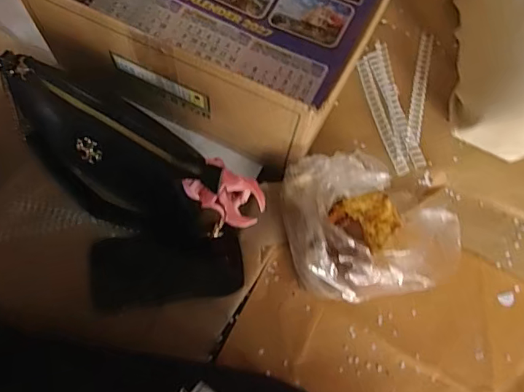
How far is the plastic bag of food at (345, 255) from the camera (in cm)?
52.4
